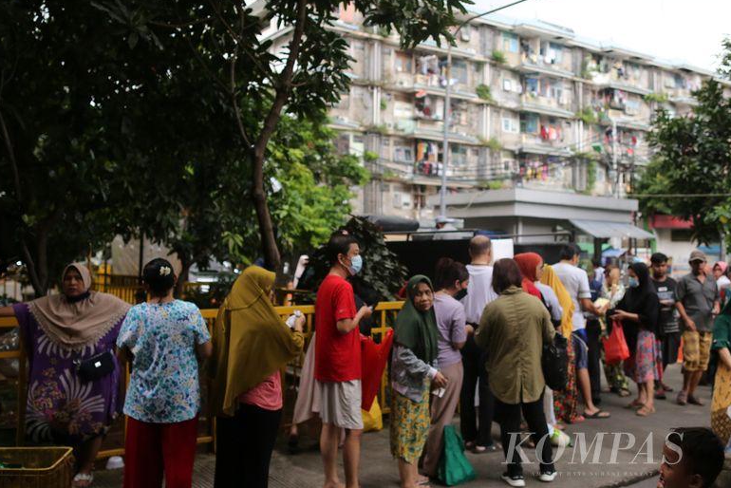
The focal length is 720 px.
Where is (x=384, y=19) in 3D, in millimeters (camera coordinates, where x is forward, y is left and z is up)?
(6415, -172, 1994)

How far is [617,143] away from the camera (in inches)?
1808

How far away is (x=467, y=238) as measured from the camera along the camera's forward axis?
33.5ft

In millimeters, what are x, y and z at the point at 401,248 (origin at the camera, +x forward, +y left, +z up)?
(10989, -538, -64)

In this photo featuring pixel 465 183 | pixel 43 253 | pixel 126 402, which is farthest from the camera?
pixel 465 183

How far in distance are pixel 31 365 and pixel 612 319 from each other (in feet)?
19.1

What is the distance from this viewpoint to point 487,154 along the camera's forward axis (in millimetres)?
40350

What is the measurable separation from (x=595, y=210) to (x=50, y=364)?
24.3 meters

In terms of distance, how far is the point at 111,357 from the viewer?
466 cm

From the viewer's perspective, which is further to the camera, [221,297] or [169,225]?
[221,297]

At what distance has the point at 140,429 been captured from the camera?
13.2ft

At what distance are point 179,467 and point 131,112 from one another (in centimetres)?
362

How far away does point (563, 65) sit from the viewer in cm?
4400

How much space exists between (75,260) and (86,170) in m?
7.05

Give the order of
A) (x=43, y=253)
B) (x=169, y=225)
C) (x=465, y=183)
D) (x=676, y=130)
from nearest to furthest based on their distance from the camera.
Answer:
(x=43, y=253), (x=169, y=225), (x=676, y=130), (x=465, y=183)

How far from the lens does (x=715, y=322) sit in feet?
20.9

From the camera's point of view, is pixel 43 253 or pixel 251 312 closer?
pixel 251 312

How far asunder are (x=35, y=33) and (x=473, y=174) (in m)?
34.2

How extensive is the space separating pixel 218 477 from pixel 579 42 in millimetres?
44335

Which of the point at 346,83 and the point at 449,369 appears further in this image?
the point at 346,83

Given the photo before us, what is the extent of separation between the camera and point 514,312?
5.24m

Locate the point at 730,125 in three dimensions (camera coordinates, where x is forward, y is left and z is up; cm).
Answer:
(1909, -955, 309)

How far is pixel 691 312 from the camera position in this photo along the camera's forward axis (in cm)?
817
